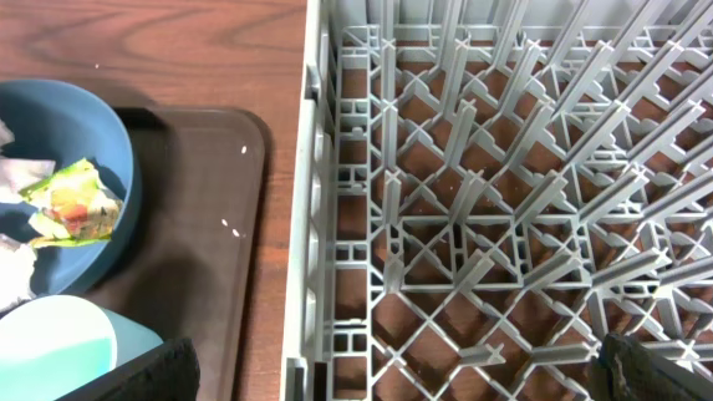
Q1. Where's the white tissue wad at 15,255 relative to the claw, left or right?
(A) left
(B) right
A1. A

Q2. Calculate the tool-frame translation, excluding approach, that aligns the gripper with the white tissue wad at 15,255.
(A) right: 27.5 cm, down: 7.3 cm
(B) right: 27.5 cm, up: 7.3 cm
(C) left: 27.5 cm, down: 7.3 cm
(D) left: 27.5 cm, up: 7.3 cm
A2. C

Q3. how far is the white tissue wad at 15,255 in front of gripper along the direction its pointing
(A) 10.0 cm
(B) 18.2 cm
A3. B

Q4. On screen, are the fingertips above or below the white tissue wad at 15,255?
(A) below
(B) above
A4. A

